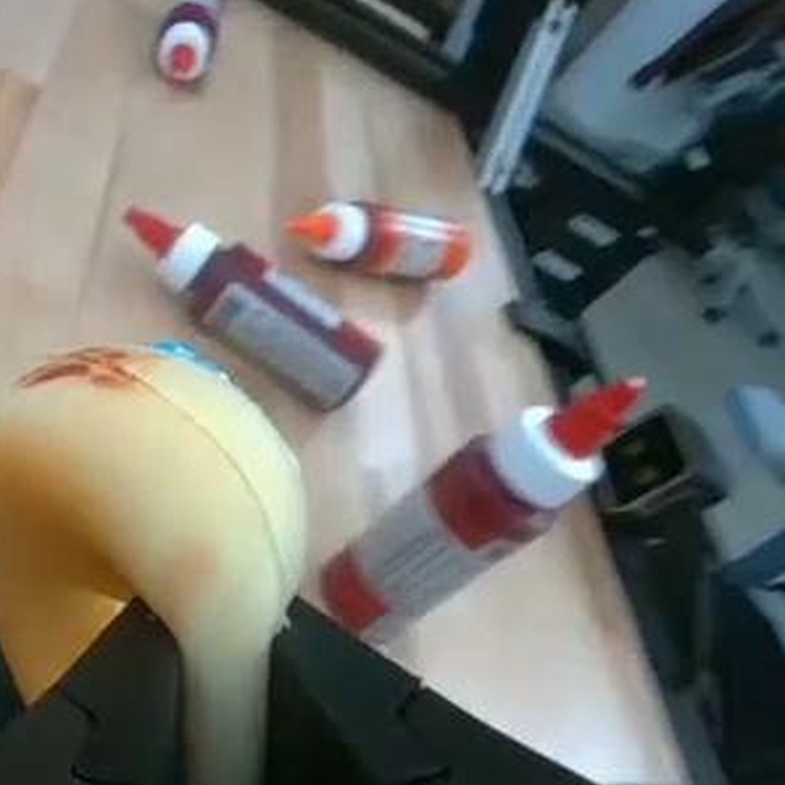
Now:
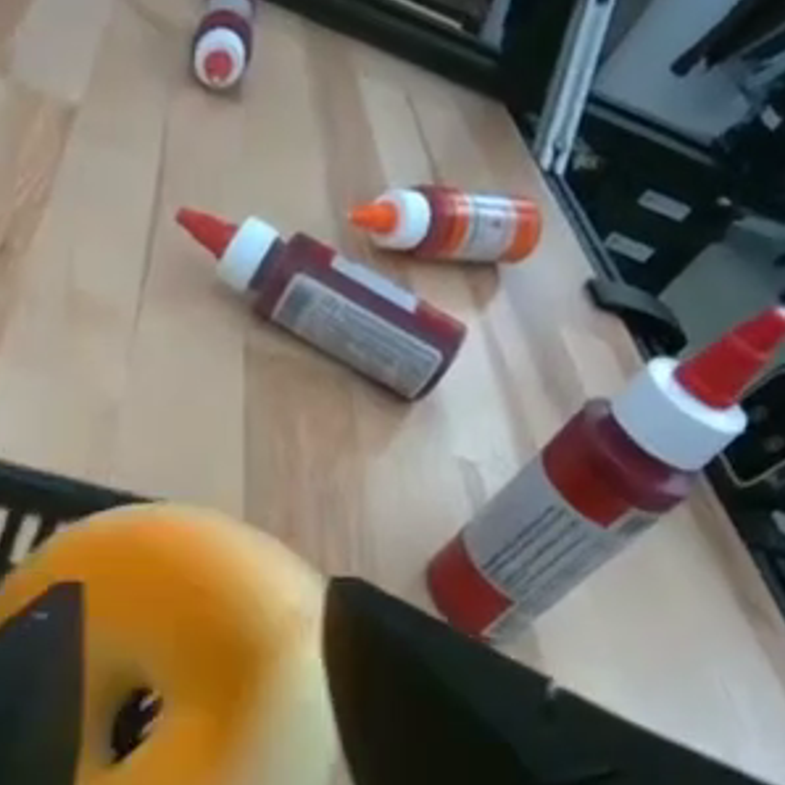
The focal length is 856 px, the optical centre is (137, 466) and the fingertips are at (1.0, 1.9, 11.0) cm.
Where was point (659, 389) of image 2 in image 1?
[528, 438]
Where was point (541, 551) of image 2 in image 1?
[419, 566]
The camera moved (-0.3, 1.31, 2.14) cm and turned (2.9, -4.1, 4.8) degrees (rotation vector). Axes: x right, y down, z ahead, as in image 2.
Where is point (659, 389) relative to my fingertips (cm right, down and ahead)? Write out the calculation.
Same point in image 1: (528, 438)
Lens distortion: small
Without the rotation = (528, 438) rotated by (-2.9, 4.1, -4.8) degrees = (602, 445)
Disparity in x = 602 - 659 = -57 px
Pixels from centre = 602 - 137 = 465 px
Depth = (focal length × move right - pixels from centre × move ahead) / disparity = (856 × (-0.3) - 465 × 2.14) / (-57) = (-256.8 - 995.1) / (-57) = -1251.9 / (-57) = 22.0 cm
Right of the camera = (x - centre x) × depth / focal length = (659 - 137) × 22.0 / 856 = 13.4 cm
Down from the camera = (y - centre y) × depth / focal length = (389 - 466) × 22.0 / 856 = -2.0 cm
Offset = (right, down, depth) - fingertips = (13.4, -2.0, 22.0) - (1.0, 1.9, 11.0) = (12.4, -3.9, 11.0) cm
Between the fingers? no
